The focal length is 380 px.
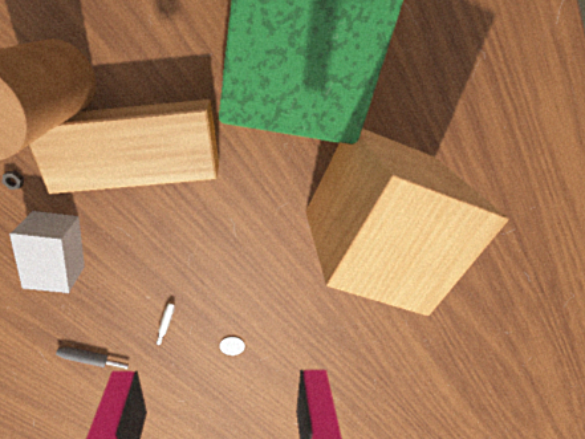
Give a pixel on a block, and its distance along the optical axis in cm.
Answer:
(129, 147), 18.9 cm

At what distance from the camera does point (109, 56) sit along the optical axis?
7.51 inches

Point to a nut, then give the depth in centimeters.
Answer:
[9, 182], 21.1 centimeters

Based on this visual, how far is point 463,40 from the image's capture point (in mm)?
209

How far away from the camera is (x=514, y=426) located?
0.383 m

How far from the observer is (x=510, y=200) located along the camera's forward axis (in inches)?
10.13

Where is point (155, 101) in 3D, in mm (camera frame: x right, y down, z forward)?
(-74, -62, 203)

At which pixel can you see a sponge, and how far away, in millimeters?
[312, 29], 171 millimeters

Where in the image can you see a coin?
(232, 345)

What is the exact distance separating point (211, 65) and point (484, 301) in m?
0.251

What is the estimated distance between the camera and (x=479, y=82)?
22.0cm

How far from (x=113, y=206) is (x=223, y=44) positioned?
11.4cm

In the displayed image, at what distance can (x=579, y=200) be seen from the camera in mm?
263

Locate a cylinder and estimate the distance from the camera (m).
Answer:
(5,96), 0.125 m

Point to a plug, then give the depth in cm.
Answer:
[166, 321], 26.8 cm

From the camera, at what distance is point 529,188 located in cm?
25.5

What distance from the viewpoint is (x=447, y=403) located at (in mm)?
356

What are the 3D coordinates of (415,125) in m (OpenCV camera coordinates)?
(0.067, -0.051, 0.227)
